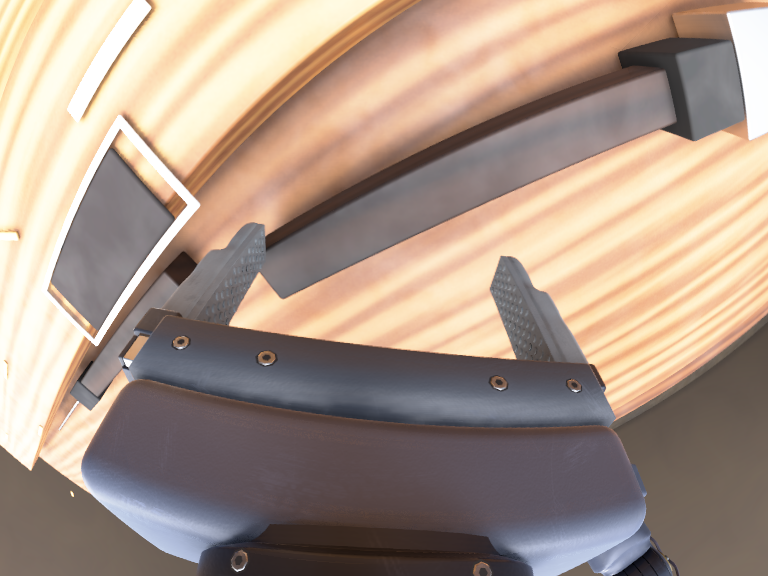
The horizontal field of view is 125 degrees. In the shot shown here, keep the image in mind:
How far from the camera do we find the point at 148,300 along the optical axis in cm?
20.4

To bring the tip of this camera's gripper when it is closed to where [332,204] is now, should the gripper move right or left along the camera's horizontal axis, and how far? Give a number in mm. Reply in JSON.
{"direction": "left", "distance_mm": 24}

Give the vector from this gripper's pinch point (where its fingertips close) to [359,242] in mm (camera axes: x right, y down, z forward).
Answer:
(-11, -7, 3)

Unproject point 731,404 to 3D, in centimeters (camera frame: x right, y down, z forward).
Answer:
(195.6, 65.6, 120.8)

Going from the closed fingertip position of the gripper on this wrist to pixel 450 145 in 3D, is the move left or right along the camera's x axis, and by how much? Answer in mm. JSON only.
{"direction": "right", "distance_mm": 31}

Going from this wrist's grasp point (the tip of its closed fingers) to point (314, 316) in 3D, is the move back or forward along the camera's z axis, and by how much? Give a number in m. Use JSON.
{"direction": "forward", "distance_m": 0.082}

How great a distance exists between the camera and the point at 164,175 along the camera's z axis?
11.4 cm

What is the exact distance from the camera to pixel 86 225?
0.125 m

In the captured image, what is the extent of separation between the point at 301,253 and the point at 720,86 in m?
0.237

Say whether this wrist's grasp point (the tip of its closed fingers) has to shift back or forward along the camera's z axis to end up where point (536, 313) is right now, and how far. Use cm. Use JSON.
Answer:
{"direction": "back", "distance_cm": 4.1}

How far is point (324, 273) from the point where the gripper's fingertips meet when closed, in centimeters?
3.3

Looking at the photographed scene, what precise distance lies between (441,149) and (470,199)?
0.087 feet

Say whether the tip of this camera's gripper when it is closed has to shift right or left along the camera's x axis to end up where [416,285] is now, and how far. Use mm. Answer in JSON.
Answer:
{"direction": "right", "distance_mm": 22}

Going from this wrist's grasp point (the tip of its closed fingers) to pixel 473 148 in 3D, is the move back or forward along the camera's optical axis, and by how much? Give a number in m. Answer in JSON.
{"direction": "back", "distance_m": 0.023}

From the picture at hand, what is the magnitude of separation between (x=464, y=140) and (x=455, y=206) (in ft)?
0.101

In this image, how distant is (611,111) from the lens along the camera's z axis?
0.125 m

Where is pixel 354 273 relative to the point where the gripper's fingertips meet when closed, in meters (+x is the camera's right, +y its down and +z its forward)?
(-0.018, 0.005, 0.062)

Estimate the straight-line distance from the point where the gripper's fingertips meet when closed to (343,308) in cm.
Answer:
8.7

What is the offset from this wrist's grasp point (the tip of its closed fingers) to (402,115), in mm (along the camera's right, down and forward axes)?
(11, -76, 7)

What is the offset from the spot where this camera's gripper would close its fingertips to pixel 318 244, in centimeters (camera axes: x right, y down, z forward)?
(-3.1, -0.6, 0.4)
